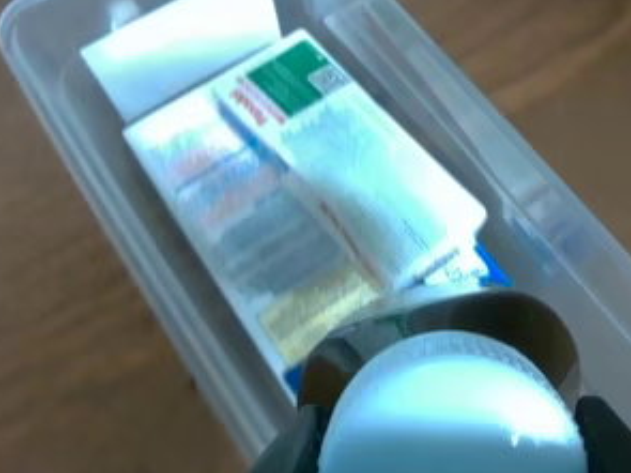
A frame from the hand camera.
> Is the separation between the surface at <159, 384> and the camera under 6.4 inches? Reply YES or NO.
NO
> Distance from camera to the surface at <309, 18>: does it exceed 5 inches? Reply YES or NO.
YES
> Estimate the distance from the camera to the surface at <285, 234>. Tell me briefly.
It's roughly 11.8 inches from the lens.
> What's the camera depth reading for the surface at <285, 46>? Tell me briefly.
Approximately 12.4 inches.
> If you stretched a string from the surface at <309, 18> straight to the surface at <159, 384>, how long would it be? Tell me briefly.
It's about 7.0 inches.
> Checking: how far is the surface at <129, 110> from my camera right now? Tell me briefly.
It's about 14.1 inches away.
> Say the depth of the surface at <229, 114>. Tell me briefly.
It's about 12.5 inches away.
